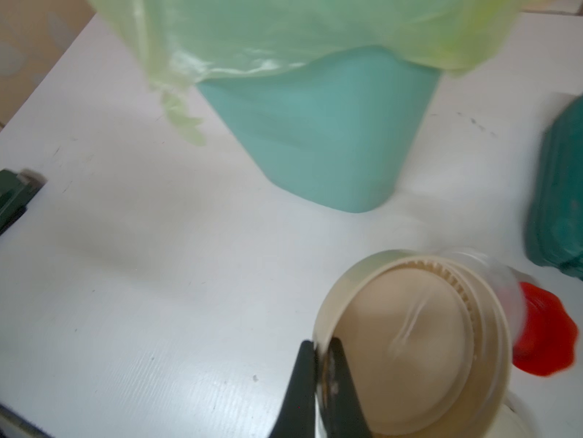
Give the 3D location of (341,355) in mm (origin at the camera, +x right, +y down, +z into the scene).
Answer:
(17, 42, 80)

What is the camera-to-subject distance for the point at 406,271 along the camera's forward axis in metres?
0.103

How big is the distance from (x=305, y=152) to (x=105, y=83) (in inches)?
20.23

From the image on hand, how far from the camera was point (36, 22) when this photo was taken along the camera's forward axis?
1.822 feet

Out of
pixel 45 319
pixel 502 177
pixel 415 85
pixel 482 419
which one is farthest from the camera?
pixel 45 319

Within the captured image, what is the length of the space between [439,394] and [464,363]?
0.057ft

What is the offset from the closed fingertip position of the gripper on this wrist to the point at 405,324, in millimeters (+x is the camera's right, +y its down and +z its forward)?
(39, -6, 8)

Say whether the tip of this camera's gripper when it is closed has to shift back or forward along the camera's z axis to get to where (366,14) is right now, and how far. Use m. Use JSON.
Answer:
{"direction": "back", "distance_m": 0.017}

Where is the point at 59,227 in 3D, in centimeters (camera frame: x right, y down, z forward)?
(-34.1, 1.0, 40.6)

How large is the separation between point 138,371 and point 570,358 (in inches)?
17.74

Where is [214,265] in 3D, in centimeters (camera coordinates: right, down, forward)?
(-9.6, 5.4, 32.8)

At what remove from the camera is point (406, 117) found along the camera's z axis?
0.142 meters

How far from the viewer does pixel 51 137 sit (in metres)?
0.481

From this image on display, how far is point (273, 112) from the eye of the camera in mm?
154

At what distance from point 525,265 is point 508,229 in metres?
0.040

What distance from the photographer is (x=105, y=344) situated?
0.327 metres

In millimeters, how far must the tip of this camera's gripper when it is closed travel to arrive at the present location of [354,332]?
18

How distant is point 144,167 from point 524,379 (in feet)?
1.767

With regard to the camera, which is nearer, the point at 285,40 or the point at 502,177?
the point at 285,40

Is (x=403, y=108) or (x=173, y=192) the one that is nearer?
(x=403, y=108)

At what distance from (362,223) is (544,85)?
31.8 cm

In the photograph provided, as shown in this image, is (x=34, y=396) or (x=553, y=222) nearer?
(x=553, y=222)

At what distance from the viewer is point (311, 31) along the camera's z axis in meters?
0.093

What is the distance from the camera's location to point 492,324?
0.099 m

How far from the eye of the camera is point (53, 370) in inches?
13.06

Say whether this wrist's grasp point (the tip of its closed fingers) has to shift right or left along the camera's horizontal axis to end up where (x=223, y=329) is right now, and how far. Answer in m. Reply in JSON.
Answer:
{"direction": "left", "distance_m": 0.088}

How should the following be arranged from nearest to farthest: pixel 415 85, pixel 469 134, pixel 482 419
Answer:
pixel 482 419 < pixel 415 85 < pixel 469 134
